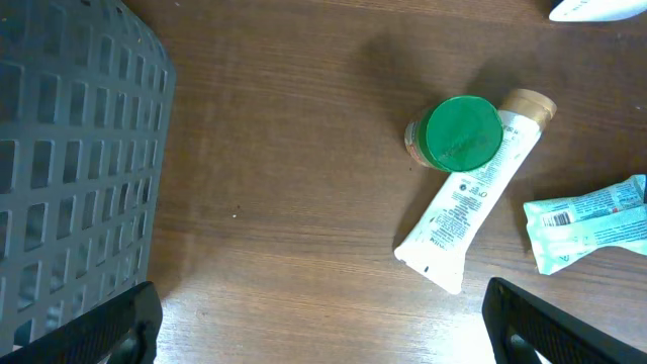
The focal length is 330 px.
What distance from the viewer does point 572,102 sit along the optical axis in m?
0.352

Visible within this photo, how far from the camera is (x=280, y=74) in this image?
355 mm

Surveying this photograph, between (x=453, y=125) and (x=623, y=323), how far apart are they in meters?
0.334

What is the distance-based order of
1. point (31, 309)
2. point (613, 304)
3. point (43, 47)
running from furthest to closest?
point (613, 304), point (31, 309), point (43, 47)

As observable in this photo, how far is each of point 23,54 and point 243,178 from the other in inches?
8.93

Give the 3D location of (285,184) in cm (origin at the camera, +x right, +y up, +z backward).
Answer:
(-4.4, -0.2, -36.8)

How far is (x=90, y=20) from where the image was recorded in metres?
0.197

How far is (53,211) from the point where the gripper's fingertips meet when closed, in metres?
0.190

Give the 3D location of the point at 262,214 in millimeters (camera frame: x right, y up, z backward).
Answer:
(-71, -36, -372)

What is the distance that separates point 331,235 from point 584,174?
0.290 meters

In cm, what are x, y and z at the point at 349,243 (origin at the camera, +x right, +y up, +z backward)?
(2.7, -6.8, -37.3)

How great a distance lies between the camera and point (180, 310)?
15.20 inches

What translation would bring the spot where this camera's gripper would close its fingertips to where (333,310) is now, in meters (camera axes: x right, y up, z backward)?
(0.010, -0.116, -0.287)

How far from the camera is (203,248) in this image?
37.7 cm

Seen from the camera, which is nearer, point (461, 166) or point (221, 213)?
point (461, 166)

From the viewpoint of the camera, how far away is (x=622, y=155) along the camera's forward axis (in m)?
0.357

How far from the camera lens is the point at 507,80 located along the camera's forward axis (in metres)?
0.351

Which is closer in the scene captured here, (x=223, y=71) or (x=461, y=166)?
(x=461, y=166)

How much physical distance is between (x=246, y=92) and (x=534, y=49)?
1.028 ft

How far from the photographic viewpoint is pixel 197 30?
352 millimetres

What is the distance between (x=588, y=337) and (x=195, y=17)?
0.403m

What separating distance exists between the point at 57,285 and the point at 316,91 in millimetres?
276

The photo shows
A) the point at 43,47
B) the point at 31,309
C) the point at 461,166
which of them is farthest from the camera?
the point at 461,166

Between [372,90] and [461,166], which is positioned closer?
[461,166]

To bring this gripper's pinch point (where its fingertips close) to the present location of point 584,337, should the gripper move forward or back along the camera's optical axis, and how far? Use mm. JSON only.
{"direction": "back", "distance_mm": 31}

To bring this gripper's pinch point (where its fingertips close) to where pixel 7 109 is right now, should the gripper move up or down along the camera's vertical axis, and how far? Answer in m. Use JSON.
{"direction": "up", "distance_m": 0.068}

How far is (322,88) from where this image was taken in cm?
35.6
